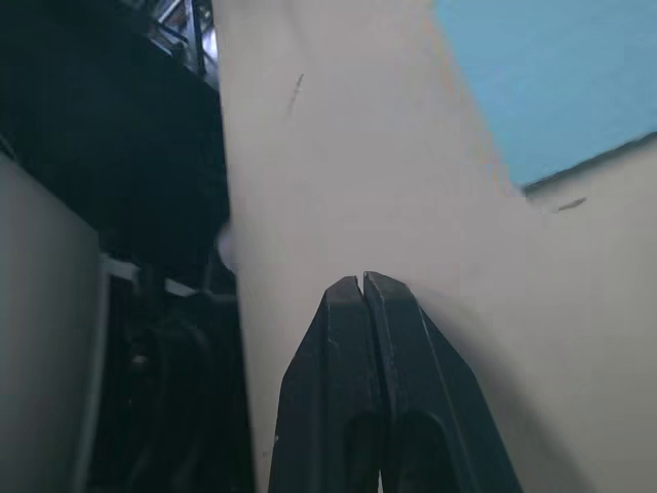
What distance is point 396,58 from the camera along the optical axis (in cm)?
13.3

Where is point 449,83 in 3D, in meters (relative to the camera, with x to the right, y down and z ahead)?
(0.034, -0.046, 0.114)

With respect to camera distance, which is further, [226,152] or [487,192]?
[226,152]

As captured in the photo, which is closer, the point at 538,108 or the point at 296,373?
the point at 296,373

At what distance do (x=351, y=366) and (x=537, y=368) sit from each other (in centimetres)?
4.1

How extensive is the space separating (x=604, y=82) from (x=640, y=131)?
14 millimetres

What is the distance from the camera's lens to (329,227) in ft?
0.417

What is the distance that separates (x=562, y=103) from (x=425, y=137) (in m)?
0.035

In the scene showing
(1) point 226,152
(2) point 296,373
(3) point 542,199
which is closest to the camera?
(2) point 296,373

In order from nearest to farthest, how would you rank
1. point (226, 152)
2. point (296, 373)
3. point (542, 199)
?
1. point (296, 373)
2. point (542, 199)
3. point (226, 152)

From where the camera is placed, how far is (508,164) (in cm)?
9.4

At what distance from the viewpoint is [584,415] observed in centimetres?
7.3

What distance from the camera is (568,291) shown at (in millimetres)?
81

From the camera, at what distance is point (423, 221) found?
4.20 inches

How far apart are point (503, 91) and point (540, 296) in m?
0.052

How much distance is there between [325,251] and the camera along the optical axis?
0.124 m

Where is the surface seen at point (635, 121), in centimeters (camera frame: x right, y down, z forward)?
(6.2, -2.5, 8.0)

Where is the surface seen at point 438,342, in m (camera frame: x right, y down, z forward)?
(0.019, 0.017, 0.069)

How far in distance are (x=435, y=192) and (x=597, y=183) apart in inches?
1.44

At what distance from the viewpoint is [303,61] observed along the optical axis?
0.168 m

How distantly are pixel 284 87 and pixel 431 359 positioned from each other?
0.140 m

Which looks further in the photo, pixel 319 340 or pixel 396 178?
pixel 396 178

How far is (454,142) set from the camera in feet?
0.350
